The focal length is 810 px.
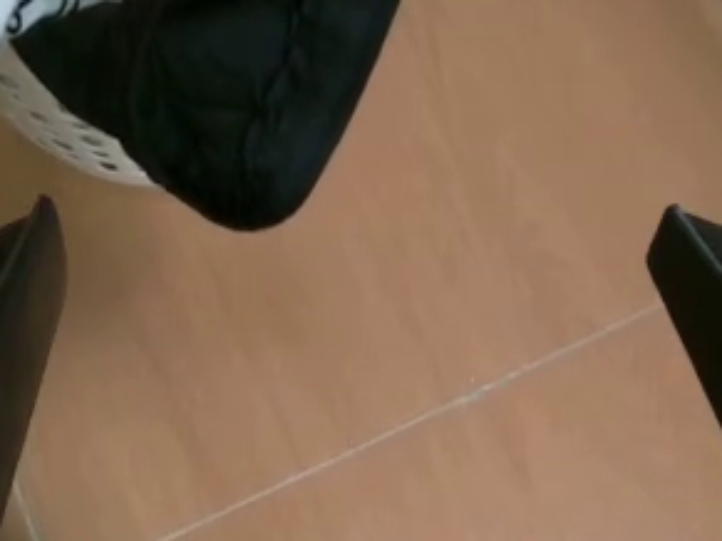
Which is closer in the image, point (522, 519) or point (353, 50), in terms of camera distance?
point (353, 50)

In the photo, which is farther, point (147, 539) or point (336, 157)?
point (336, 157)

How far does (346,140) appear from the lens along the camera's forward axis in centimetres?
76.9

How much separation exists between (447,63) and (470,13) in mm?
60

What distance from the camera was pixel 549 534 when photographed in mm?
720

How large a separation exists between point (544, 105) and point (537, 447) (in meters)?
0.327

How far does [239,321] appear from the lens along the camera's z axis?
72.5cm

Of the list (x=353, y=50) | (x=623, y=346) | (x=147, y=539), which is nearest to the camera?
(x=353, y=50)

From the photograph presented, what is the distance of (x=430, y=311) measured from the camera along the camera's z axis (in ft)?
2.453

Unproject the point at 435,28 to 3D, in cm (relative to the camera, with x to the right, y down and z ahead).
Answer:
(7.3, -23.9, 80.8)

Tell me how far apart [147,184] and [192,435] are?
0.225m

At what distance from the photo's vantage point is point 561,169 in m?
0.792

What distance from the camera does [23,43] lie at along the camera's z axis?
16.39 inches

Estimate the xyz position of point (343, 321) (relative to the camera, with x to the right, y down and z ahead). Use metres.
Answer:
(-0.016, 0.046, 0.736)

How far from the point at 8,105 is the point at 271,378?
31.4 centimetres

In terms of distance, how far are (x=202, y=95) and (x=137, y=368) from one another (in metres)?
0.357

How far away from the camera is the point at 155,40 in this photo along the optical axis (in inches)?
15.57

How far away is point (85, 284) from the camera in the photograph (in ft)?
2.342

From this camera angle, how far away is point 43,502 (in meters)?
0.673

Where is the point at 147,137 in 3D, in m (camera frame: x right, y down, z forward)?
(-0.110, -0.068, 0.411)

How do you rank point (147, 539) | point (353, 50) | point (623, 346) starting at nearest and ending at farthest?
point (353, 50) < point (147, 539) < point (623, 346)

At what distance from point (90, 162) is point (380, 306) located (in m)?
0.284
